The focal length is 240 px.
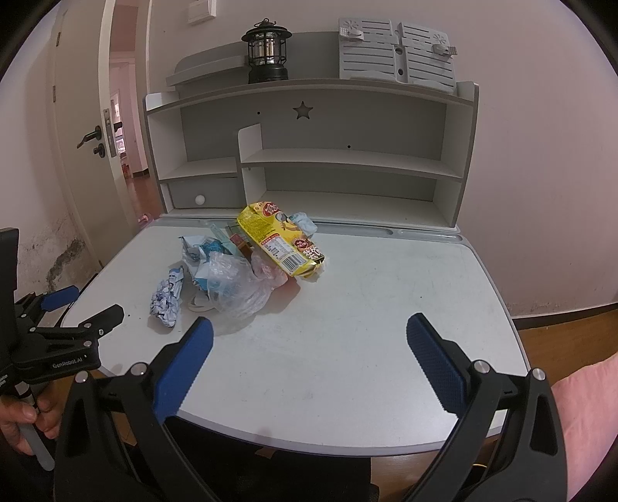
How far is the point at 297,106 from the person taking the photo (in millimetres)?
510

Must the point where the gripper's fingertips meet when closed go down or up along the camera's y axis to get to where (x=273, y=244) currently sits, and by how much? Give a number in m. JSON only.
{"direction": "up", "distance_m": 0.049}

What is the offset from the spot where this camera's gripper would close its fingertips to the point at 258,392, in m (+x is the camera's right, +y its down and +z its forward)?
(-0.056, 0.111, 0.089)

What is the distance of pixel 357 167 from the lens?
0.445 meters

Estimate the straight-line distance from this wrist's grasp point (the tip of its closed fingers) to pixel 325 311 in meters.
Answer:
0.186

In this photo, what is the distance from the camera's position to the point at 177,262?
39.9 cm

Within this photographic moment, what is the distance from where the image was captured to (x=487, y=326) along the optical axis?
26.3 cm

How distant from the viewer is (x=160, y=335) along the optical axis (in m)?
0.269

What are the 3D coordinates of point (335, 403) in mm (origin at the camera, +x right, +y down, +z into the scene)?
(26, 153, 208)

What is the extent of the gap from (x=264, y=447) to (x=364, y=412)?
10.7 cm

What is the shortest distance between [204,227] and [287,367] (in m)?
0.384

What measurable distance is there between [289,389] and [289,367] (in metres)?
0.028

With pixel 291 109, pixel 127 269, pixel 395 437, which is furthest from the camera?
pixel 291 109

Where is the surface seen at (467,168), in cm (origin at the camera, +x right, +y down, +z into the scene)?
(33.5, -18.0, 39.7)

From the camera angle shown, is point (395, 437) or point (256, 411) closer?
point (395, 437)

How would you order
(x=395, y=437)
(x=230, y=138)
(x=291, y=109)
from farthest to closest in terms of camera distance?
1. (x=230, y=138)
2. (x=291, y=109)
3. (x=395, y=437)

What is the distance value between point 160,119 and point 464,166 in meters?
0.745

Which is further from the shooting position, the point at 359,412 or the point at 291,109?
the point at 291,109

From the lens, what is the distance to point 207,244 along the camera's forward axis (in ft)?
1.072

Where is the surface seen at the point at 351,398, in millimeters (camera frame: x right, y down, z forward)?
(43, 150, 211)

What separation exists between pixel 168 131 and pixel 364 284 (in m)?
0.633

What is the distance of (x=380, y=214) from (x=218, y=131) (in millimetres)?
491

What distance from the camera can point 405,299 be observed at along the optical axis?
0.322 m

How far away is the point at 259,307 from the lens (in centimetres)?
29.5

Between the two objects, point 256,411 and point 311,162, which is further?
point 311,162

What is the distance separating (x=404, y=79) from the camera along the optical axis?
1.197 feet

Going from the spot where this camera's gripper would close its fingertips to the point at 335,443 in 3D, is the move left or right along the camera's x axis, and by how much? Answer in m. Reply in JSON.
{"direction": "right", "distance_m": 0.024}
